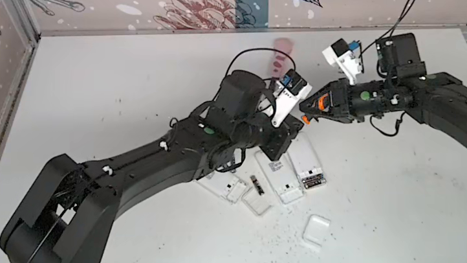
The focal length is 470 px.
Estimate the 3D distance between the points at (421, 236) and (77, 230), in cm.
68.2
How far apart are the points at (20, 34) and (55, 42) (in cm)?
9.1
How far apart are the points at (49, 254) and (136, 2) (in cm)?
83.3
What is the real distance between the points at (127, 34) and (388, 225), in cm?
79.2
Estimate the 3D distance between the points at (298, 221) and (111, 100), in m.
0.503
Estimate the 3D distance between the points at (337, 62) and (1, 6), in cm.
82.8
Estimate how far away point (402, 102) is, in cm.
70.6
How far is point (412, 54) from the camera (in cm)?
75.8
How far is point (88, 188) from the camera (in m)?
0.505
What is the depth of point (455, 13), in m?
1.239
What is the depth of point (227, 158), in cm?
69.1
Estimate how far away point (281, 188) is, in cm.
93.4
